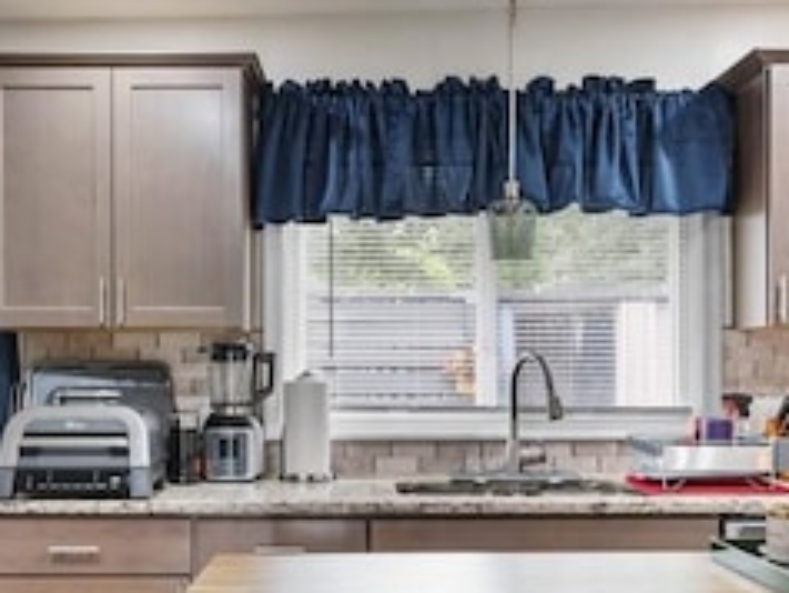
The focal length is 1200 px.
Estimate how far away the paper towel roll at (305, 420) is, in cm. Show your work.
Opposite edges: (306, 372), (305, 482)
Physical size ≈ 33.6 cm
Size in the image = √((306 − 305)² + (482 − 372)²) = 110 px
Distance = focal length × physical size ÷ size in the image = 1200 × 33.6 ÷ 110 = 366.5 cm
